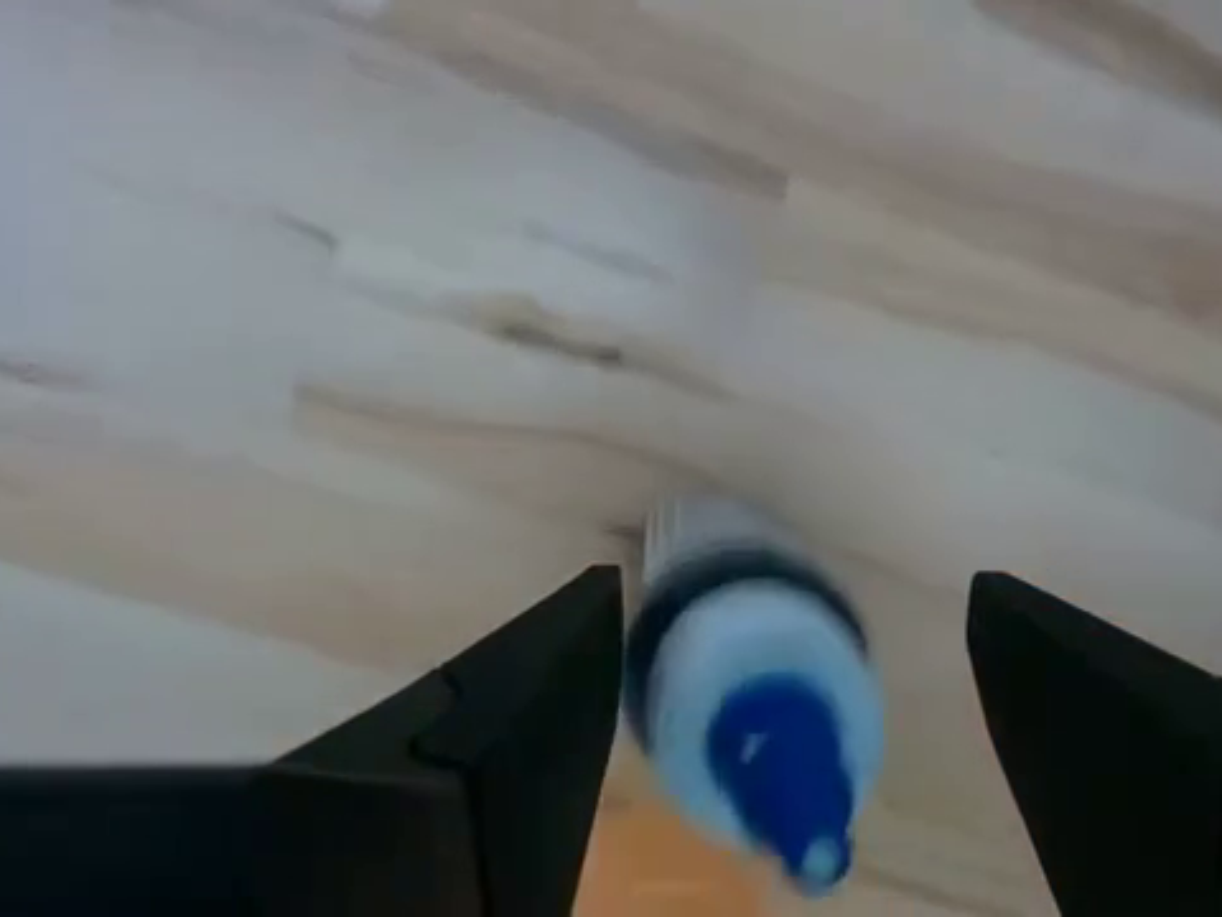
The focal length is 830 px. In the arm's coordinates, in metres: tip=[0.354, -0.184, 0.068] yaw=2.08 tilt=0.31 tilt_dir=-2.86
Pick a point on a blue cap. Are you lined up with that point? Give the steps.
Blue cap: pixel (759, 699)
Spot straight below the gripper: (802, 604)
Gap right in the picture ~ -0.008 m
Gap up in the picture ~ -0.006 m
Picture right, in the arm's axes = (cos(yaw), sin(yaw)) = (cos(2.08), sin(2.08)) = (-0.487, 0.873)
Picture up, in the arm's axes = (-sin(yaw), cos(yaw)) = (-0.873, -0.487)
Move = gap right * picture right + gap up * picture up = -0.008 * (-0.487, 0.873) + (-0.006) * (-0.873, -0.487) = (0.009, -0.004) m
Target = tip + move = (0.354, -0.184) + (0.009, -0.004) = (0.363, -0.188) m
Length of the move = sqrt(0.009**2 + (-0.004)**2) = 0.010 m
Lined up (within 0.02 m)? 0.010 < 0.02, so yes
